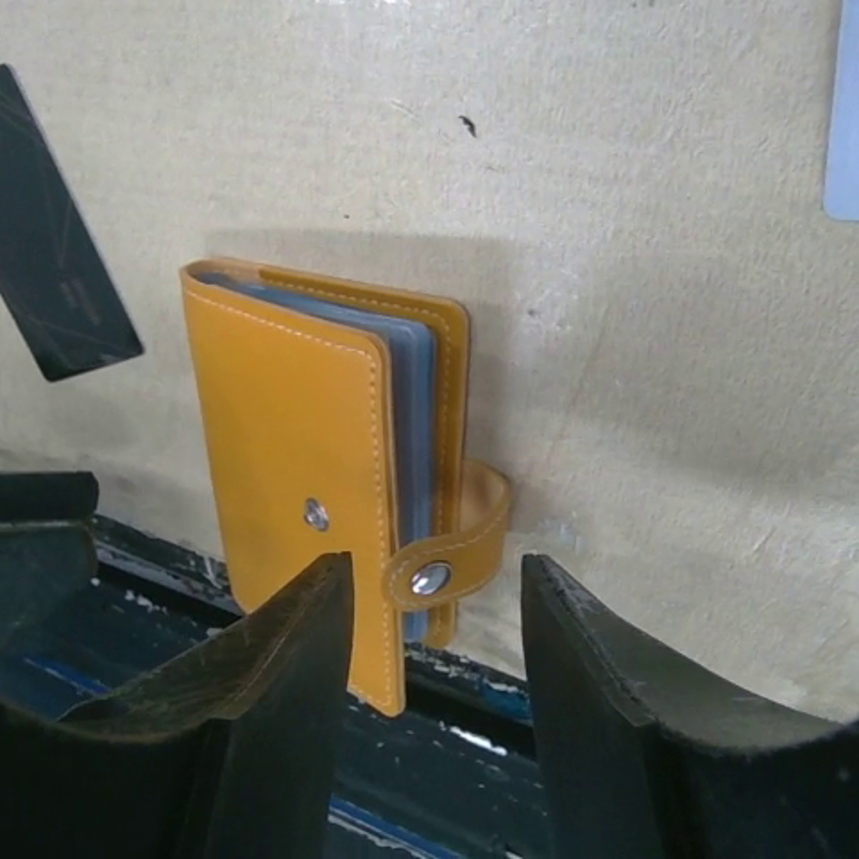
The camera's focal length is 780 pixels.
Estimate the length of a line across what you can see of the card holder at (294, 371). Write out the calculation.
True size ≈ 11.0 cm
Opposite edges: (328, 278), (398, 711)
Apparent size = √((398 − 328)² + (711 − 278)²) = 439 px
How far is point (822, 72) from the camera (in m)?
0.129
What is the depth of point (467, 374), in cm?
18.5
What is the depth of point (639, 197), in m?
0.150
